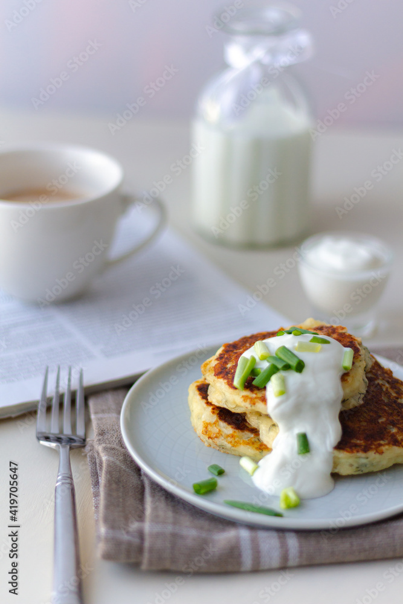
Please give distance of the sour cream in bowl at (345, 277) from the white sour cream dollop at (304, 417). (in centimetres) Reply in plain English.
Straight-line distance, the sour cream in bowl at (345, 277) to the white sour cream dollop at (304, 417): 16.7 cm.
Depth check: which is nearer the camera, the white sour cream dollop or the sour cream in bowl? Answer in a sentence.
Of the white sour cream dollop and the sour cream in bowl, nearest the camera position is the white sour cream dollop.
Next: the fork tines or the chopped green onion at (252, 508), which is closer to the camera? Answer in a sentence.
Of the fork tines and the chopped green onion at (252, 508), the shallower in depth is the chopped green onion.
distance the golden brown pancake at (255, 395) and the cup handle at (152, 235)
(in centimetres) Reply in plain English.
Straight-line distance, the golden brown pancake at (255, 395) to the cup handle at (152, 235): 23.4 cm.
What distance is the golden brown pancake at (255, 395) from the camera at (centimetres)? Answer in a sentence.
The z-distance from the camera to the golden brown pancake at (255, 395) is 43.6 cm.
